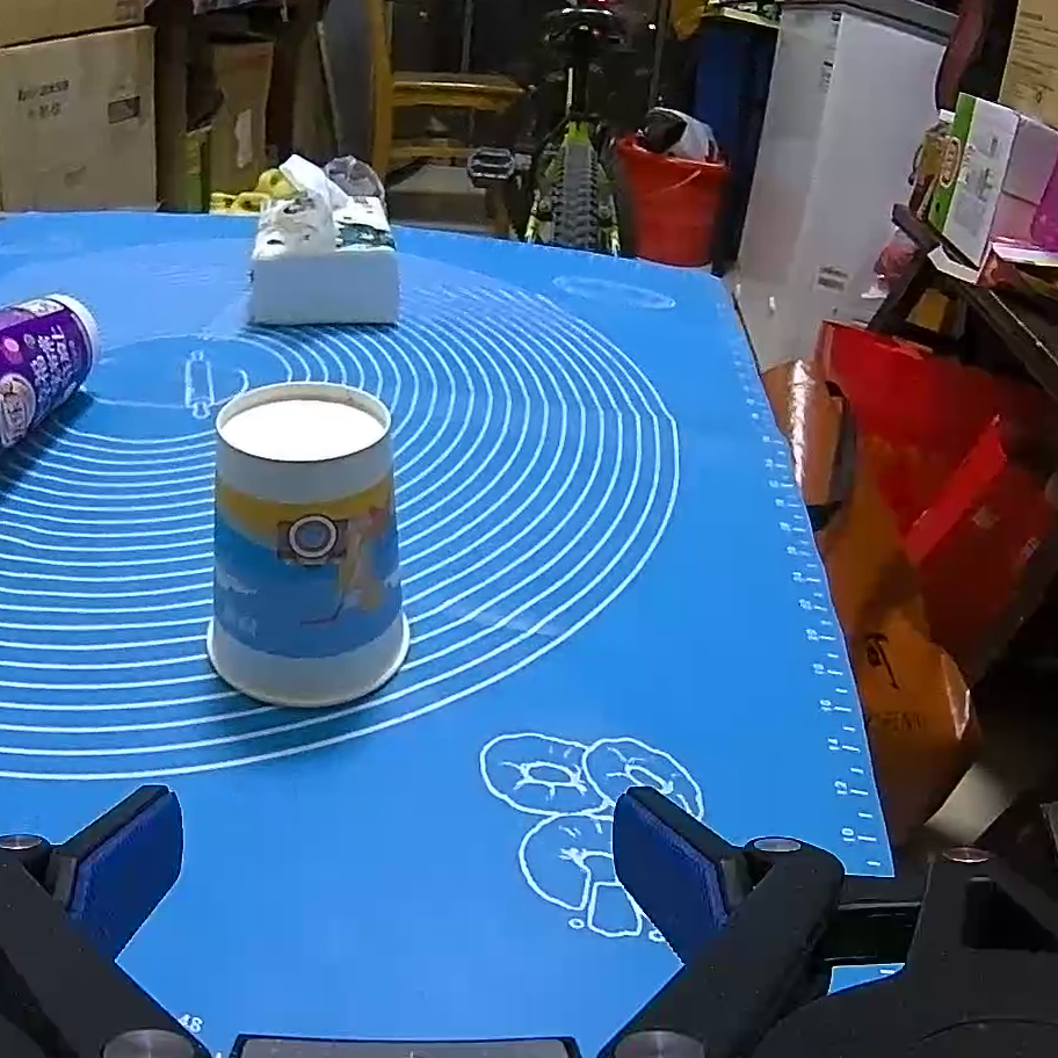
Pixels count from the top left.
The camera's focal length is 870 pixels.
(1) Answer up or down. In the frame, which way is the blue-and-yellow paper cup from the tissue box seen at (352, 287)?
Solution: down
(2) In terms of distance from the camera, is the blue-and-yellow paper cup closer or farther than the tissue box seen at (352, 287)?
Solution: closer
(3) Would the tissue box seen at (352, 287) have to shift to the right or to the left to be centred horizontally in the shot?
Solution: right
